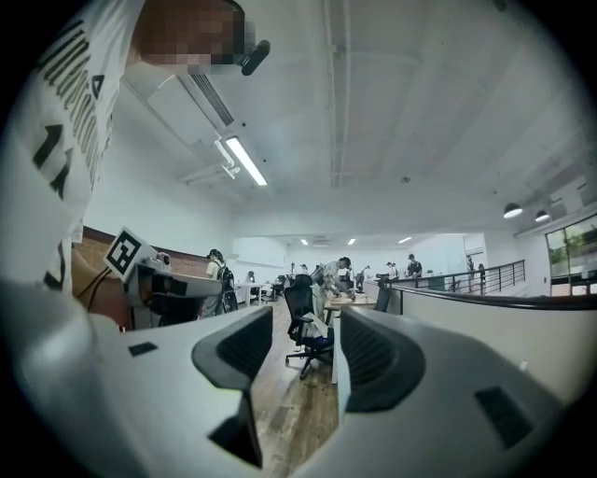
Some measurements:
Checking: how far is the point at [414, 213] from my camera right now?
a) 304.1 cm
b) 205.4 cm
a)
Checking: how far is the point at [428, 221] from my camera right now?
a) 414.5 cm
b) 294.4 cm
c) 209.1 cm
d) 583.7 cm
b)
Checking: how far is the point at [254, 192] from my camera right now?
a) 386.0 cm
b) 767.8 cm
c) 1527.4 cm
a)
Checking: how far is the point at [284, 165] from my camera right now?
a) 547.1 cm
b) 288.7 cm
b)
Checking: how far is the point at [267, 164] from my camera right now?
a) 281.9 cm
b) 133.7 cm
a)
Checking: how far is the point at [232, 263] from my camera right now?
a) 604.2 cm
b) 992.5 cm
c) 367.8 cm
c)
